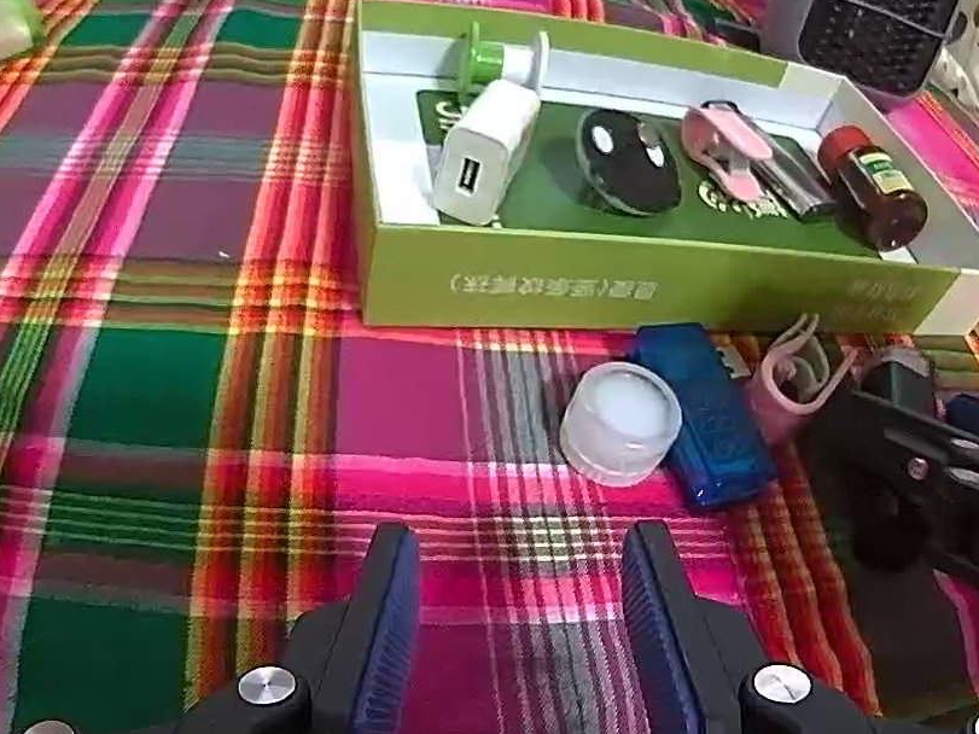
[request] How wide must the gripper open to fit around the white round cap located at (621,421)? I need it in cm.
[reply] Approximately 2.6cm.
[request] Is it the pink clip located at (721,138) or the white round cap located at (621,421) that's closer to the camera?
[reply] The white round cap.
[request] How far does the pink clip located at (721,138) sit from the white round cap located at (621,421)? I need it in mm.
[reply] Approximately 159mm.
